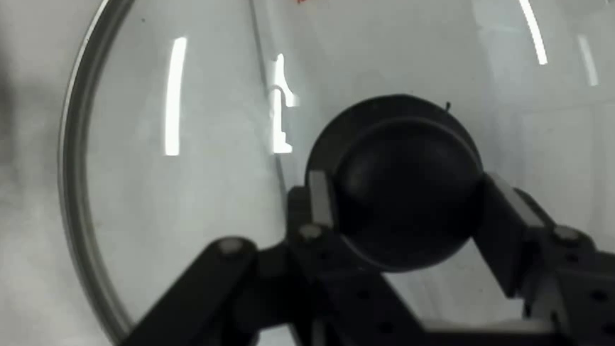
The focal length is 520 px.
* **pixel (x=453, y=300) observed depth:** 8.6 inches.
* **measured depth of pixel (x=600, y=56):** 8.1 inches.
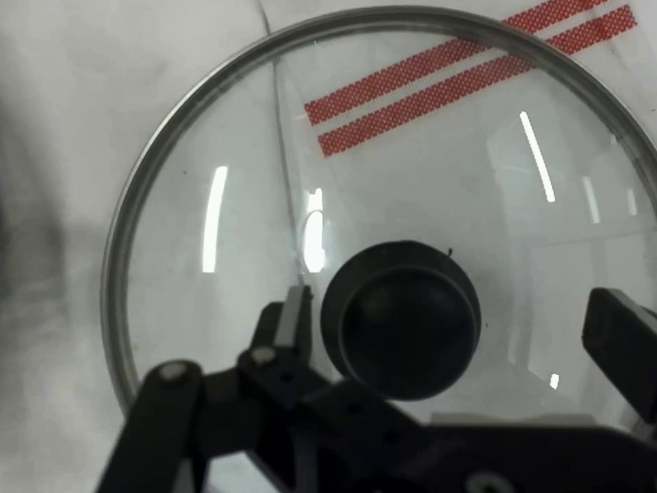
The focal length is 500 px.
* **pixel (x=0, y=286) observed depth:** 9.0 inches.
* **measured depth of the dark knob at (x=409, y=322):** 6.7 inches.
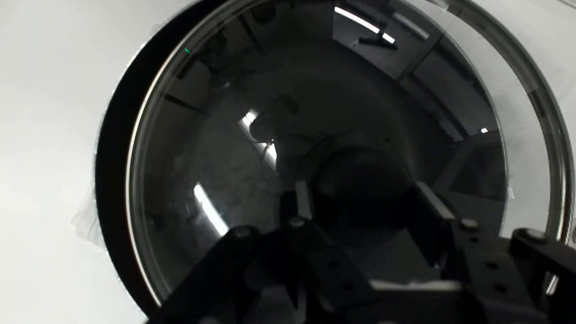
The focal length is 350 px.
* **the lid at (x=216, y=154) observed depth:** 8.5 inches.
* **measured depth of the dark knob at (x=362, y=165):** 6.1 inches.
